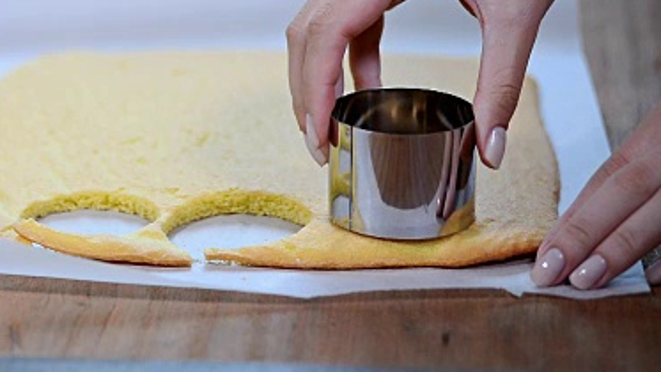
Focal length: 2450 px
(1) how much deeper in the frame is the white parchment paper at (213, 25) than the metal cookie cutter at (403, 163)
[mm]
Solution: about 276 millimetres
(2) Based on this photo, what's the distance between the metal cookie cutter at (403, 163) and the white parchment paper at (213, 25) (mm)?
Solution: about 286 millimetres
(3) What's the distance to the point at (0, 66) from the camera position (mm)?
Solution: about 1101 millimetres
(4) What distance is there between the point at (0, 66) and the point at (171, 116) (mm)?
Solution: about 113 millimetres
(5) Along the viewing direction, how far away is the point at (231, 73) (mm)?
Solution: about 1064 millimetres
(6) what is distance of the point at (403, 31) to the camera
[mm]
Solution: about 1120 millimetres
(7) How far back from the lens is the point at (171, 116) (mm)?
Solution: about 1017 millimetres
